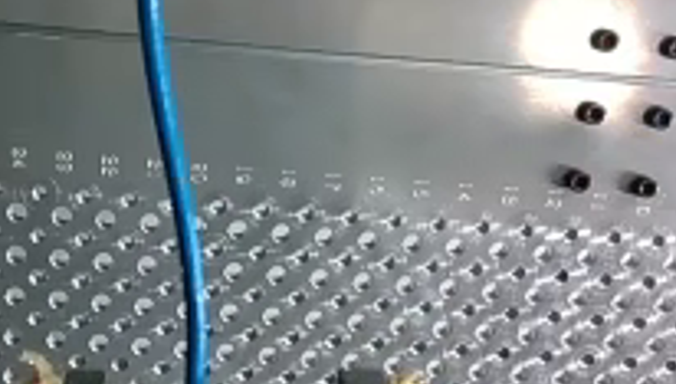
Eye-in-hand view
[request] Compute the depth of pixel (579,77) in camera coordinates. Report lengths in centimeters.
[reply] ~45.2 centimetres
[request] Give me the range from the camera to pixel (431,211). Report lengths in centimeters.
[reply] ~45.6 centimetres
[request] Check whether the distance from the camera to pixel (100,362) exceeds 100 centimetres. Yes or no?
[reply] no
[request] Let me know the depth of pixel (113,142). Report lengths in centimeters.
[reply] ~42.9 centimetres
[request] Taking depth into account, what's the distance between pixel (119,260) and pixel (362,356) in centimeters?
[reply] ~12.3 centimetres
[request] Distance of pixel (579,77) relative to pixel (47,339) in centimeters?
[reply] ~26.5 centimetres
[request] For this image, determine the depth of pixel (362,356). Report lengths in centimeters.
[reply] ~46.8 centimetres
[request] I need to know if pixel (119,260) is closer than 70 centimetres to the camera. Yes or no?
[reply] yes
